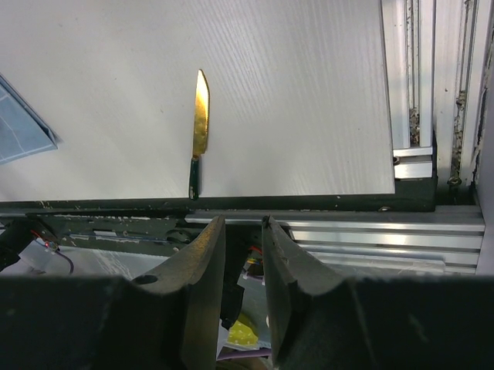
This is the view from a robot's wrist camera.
TCP lateral offset to the knife (centimeters; count right as positive) ... -4.6
hand lateral shift for the dark green handle (centimeters; count right as positive) ... -6.3
